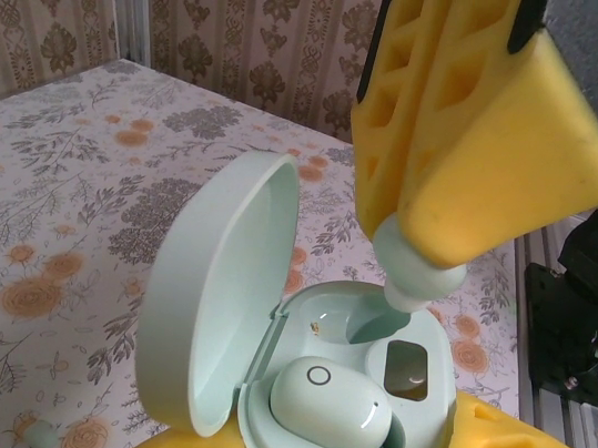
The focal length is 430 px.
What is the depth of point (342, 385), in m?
0.072
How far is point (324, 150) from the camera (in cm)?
67.2
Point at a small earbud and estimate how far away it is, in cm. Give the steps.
Location: (328, 404)
Edge pixels: (280, 373), (384, 439)
Apparent size = sqrt((384 - 280)**2 + (439 - 373)**2) = 123 px
Physical size ~ 2.0 cm
Depth = focal length * physical size / apparent size = 430 * 2.0 / 123 = 7.0 cm
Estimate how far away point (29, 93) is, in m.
0.585
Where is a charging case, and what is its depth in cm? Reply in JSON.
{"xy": [218, 332], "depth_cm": 8.1}
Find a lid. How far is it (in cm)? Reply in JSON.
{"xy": [225, 297], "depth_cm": 8.4}
